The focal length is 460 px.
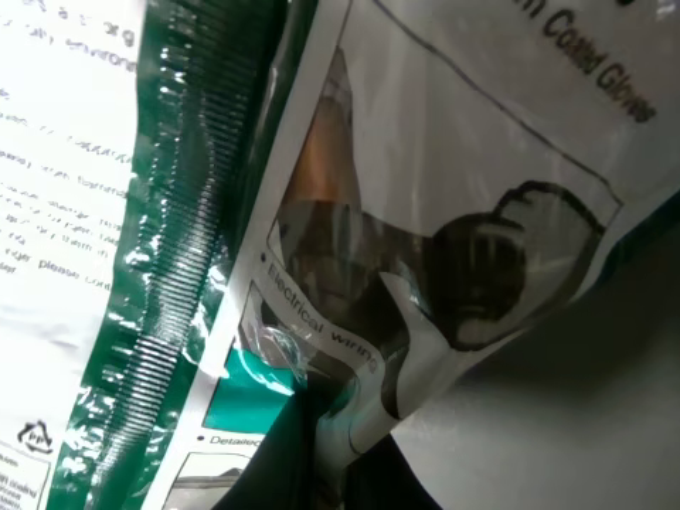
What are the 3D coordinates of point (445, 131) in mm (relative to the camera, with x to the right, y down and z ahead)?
(20, -23, 86)

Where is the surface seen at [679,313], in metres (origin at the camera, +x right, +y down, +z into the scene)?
(0.070, 0.012, 0.097)

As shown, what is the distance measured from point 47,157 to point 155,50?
3.1cm

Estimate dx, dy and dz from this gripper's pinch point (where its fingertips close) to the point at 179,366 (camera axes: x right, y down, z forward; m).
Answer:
(-0.030, -0.010, 0.003)

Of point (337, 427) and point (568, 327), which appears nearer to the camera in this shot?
point (337, 427)

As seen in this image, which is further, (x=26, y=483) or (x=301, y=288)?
(x=26, y=483)

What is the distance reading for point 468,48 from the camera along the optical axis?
3.25 inches

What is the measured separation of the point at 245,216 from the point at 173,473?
0.066 m

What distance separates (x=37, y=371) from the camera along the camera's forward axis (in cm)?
10.4

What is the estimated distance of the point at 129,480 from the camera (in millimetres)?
112

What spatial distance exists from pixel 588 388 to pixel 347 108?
0.263 ft

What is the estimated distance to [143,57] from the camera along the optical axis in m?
0.078

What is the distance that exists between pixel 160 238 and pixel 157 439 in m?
0.049

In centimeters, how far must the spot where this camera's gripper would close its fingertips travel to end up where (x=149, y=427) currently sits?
4.1

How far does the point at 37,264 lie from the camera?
95 millimetres

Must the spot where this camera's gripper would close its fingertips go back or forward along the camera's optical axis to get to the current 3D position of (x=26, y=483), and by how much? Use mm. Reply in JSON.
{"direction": "forward", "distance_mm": 22}

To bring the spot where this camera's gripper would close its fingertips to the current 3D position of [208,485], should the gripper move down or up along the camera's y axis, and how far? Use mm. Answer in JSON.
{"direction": "down", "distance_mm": 21}

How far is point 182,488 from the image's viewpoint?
10.9cm

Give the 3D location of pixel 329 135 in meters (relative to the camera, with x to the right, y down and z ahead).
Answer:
(-0.002, -0.023, 0.087)

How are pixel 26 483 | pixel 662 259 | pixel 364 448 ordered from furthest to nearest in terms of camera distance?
pixel 26 483 → pixel 662 259 → pixel 364 448

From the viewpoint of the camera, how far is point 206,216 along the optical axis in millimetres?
88

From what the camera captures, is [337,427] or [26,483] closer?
[337,427]

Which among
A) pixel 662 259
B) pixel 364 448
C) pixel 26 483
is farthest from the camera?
pixel 26 483

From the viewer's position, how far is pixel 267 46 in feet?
0.264

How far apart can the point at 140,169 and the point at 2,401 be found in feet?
0.236

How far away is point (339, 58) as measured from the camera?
3.28 inches
